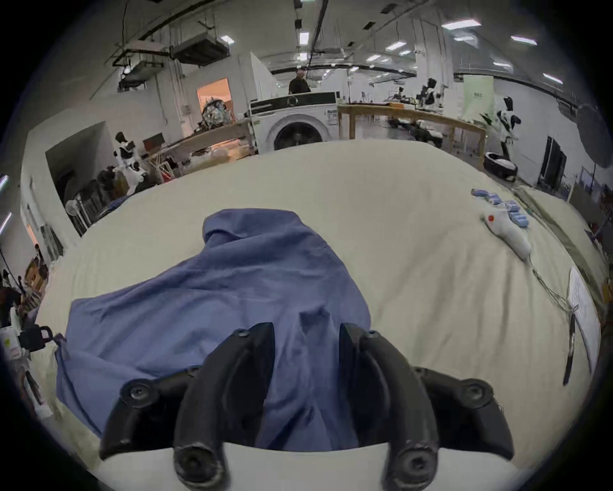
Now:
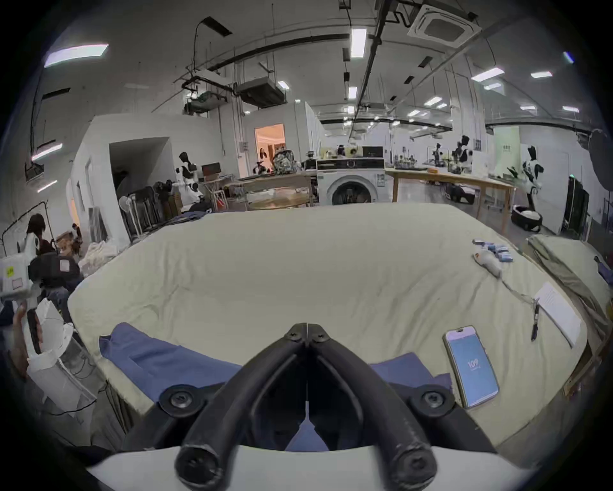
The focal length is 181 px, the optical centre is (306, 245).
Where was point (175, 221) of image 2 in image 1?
[97, 216]
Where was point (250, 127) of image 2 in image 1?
[191, 88]
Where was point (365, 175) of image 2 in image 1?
[312, 113]
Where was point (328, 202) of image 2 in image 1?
[269, 148]
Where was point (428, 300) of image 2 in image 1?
[423, 349]
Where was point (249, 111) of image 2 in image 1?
[189, 72]
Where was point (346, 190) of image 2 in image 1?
[293, 134]
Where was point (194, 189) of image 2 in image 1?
[136, 168]
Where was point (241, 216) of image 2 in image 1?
[156, 190]
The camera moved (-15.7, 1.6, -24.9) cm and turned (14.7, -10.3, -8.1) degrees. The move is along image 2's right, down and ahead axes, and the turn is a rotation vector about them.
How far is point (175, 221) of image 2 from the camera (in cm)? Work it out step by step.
In image 1: (97, 216)
Lens distortion: too large to triangulate
Depth ≈ 107.8 cm
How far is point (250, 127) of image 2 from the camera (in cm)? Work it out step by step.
In image 1: (191, 88)
Lens distortion: too large to triangulate
Depth ≈ 565.4 cm
